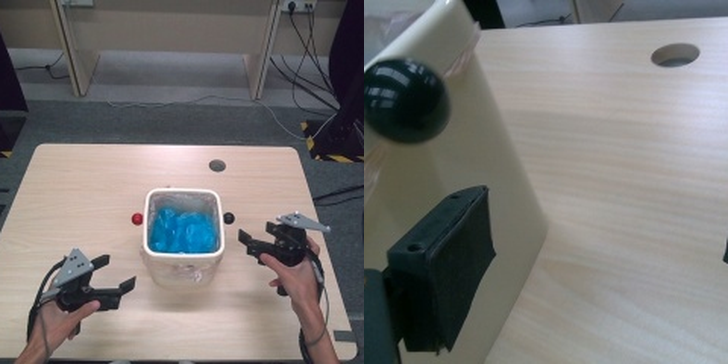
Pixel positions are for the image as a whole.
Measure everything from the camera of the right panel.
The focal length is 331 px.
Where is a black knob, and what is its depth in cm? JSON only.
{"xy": [401, 99], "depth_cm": 9.6}
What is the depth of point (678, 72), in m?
0.326
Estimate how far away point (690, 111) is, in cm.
28.3
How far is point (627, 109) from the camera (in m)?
0.305
